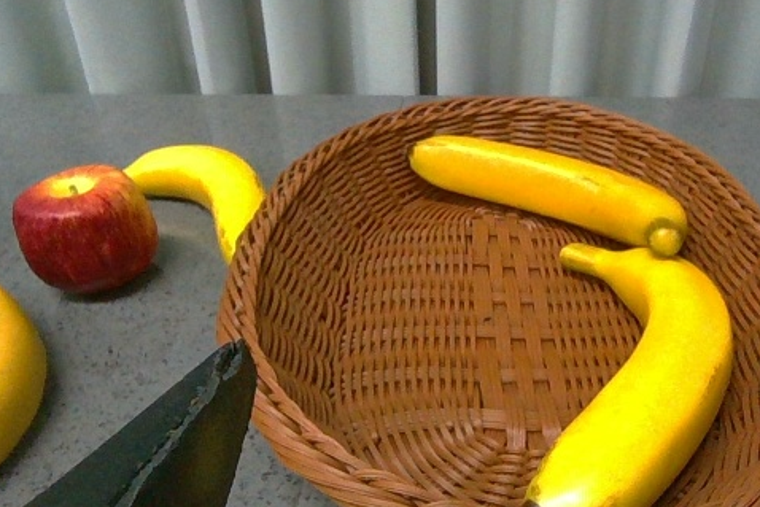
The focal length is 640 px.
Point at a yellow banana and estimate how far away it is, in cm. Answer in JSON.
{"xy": [585, 194], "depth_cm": 36.7}
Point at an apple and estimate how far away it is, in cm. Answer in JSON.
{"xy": [83, 223], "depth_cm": 33.2}
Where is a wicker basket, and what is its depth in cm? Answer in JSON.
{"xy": [412, 318], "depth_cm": 32.4}
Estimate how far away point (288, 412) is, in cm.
20.0
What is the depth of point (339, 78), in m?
0.67
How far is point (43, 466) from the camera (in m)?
0.26
